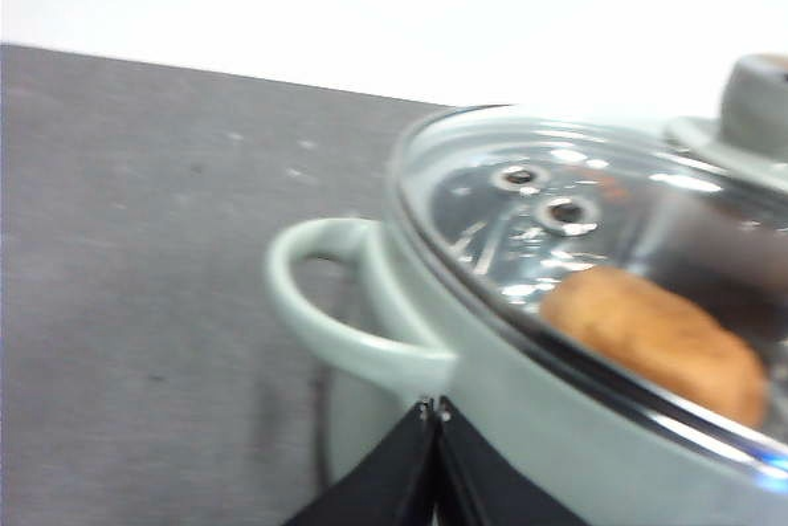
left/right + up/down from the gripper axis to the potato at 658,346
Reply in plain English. It's 8.2 cm right and 2.2 cm down in the gripper's frame.
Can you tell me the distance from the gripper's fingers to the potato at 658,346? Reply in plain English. Looks like 11.9 cm.
